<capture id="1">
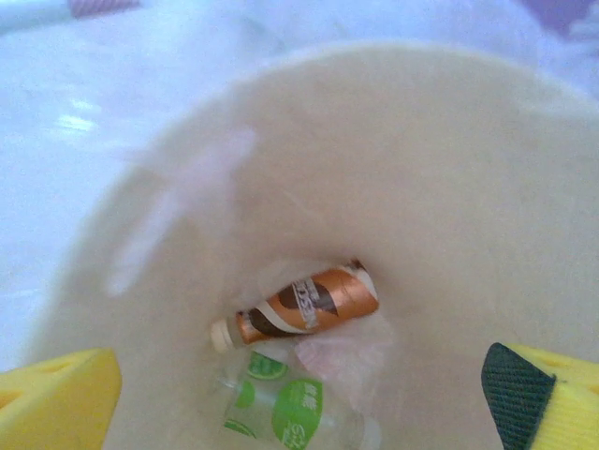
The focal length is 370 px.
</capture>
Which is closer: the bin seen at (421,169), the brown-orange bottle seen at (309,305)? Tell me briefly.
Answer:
The bin, it seems.
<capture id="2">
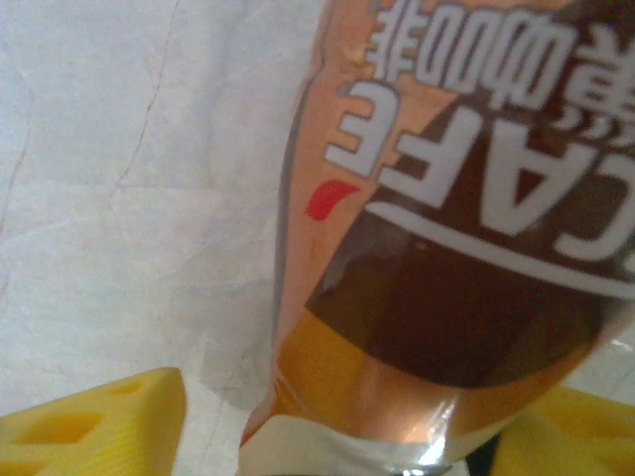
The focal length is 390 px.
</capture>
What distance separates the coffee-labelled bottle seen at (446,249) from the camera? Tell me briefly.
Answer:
Roughly 52 mm from the viewpoint.
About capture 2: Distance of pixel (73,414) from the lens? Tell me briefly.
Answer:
About 69 mm.
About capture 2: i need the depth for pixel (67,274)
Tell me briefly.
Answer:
Close to 113 mm.
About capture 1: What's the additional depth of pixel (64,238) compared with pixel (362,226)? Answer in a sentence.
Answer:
Pixel (64,238) is 88 mm farther back.
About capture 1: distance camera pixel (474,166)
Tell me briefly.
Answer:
Approximately 199 mm.
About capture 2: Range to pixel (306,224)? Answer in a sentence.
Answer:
The depth is 66 mm.
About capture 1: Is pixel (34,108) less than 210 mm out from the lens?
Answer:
no
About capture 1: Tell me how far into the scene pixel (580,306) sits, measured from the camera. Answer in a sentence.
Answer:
That's 201 mm.
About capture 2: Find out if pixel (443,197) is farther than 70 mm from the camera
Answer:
no
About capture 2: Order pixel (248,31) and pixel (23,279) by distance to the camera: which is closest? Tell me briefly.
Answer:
Pixel (248,31), I think.
